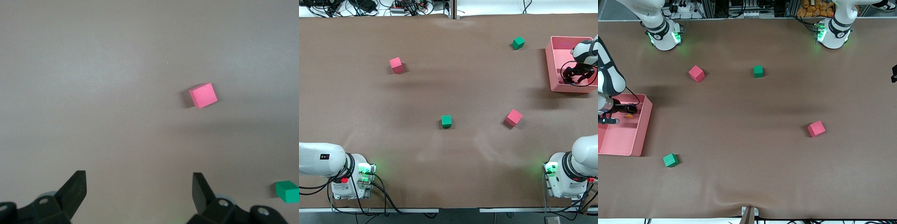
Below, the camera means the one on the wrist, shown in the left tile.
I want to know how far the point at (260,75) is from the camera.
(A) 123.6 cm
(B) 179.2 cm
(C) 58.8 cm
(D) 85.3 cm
C
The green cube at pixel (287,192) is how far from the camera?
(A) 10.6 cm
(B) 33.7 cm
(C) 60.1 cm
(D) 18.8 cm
C
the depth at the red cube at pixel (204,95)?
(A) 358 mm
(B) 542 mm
B
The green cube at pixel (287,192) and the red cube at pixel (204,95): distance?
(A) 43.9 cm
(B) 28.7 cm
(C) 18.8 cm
A
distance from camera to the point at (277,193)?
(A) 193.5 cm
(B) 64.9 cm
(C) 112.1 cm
B
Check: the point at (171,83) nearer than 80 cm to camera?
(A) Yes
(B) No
A
